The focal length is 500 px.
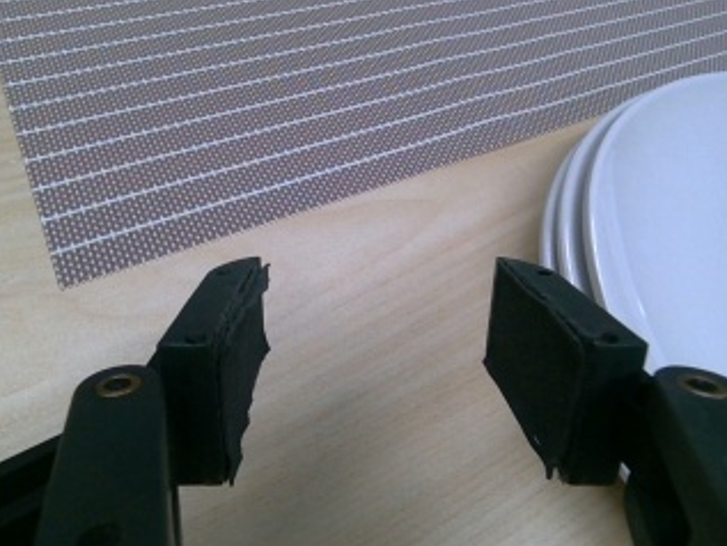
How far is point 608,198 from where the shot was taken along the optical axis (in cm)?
15.8

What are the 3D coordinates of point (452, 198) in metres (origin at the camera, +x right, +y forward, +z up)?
(0.031, 0.177, 0.026)

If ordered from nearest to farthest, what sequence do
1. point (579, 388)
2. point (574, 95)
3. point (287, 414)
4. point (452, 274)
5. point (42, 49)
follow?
point (579, 388), point (287, 414), point (452, 274), point (42, 49), point (574, 95)

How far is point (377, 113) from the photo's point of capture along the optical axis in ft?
0.634

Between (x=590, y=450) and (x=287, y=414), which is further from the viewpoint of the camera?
(x=287, y=414)

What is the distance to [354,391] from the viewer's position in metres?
0.135

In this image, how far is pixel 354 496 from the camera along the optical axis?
12.2 cm

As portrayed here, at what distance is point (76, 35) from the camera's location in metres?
0.189

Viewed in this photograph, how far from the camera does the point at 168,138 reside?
0.557 feet

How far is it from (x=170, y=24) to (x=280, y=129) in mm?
73

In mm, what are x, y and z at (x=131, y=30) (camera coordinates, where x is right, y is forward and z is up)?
(-93, 195, 98)

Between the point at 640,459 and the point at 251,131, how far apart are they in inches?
6.06

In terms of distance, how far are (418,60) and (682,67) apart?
0.134 metres

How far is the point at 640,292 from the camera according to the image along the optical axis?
161 millimetres

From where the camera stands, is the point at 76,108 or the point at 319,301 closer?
the point at 319,301

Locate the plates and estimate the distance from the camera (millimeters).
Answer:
(723, 228), 186 millimeters

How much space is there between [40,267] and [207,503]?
82mm

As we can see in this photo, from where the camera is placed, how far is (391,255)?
0.526 ft
